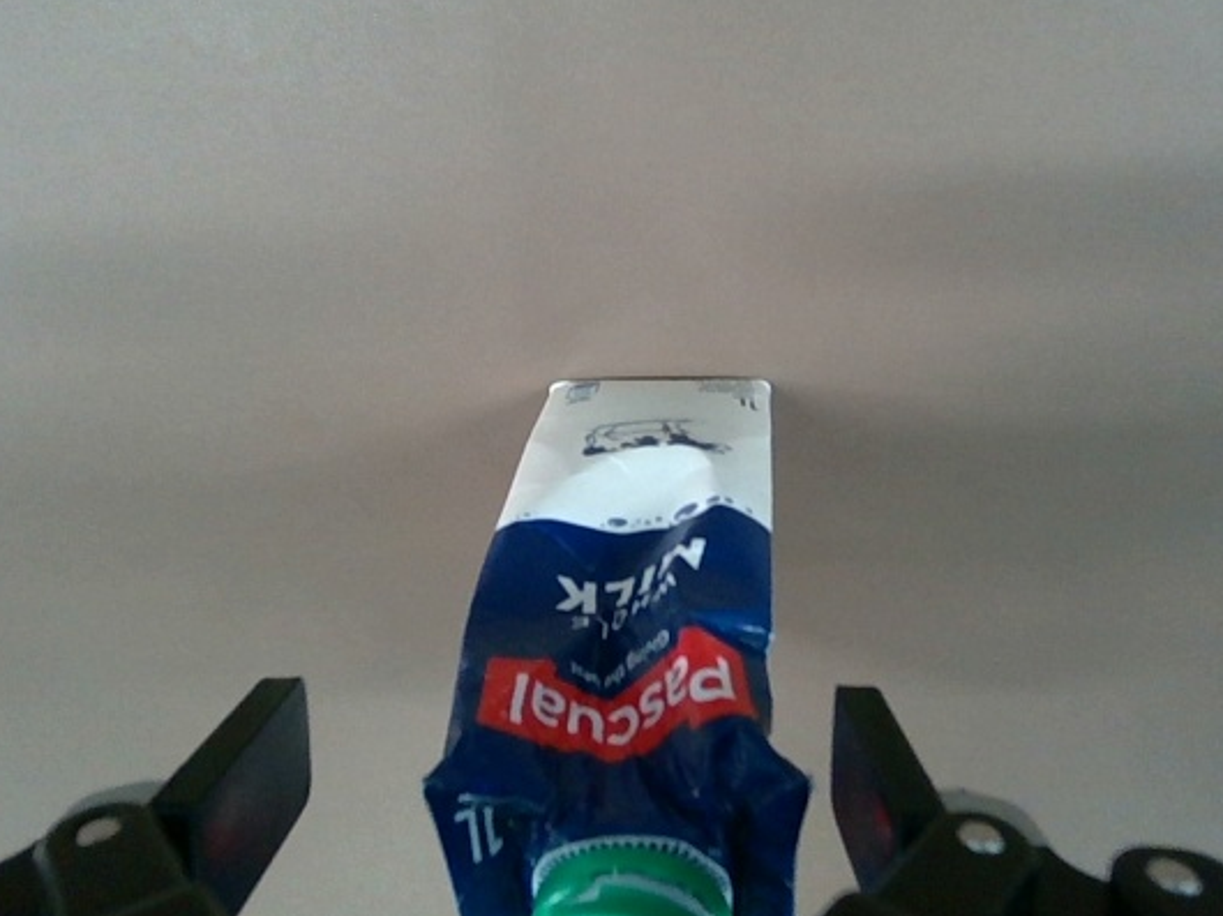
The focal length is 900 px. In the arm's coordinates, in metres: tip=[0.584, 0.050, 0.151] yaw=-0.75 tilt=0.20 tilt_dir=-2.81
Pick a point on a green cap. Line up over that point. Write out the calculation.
Green cap: at (619, 884)
Where the gripper would land: (579, 707)
Error right in the image ≈ 0.011 m
Error up in the image ≈ -0.002 m
Image right, in the arm's axes = (cos(yaw), sin(yaw)) = (cos(-0.75), sin(-0.75)) = (0.732, -0.682)
Image up, in the arm's axes = (-sin(yaw), cos(yaw)) = (0.682, 0.732)
Move = error right * image right + error up * image up = 0.011 * (0.732, -0.682) + (-0.002) * (0.682, 0.732) = (0.007, -0.009) m
New position = tip + move = (0.584, 0.050) + (0.007, -0.009) = (0.591, 0.041) m
Distance to move = sqrt(0.007^2 + (-0.009)^2) = 0.011 m
Lined up to begin with (within 0.02 m)? 0.011 < 0.02, so yes
